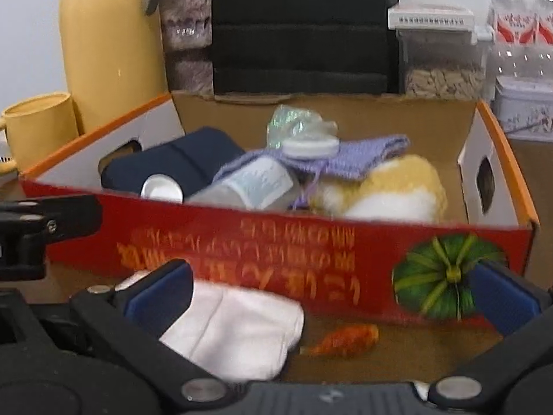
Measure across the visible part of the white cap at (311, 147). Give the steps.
Actual size ≈ 4.0 cm
Opposite edges: (281, 149), (339, 146)
Size in the image = sqrt((339 - 281)^2 + (149 - 146)^2) = 58 px
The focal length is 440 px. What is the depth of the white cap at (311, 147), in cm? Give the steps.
Distance from the camera = focal length * actual size / size in the image = 440 * 4.0 / 58 = 30.3 cm
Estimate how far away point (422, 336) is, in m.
0.220
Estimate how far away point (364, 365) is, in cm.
20.3
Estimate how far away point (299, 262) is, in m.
0.221
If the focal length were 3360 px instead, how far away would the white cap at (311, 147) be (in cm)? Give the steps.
Distance from the camera = focal length * actual size / size in the image = 3360 * 4.0 / 58 = 231.7 cm
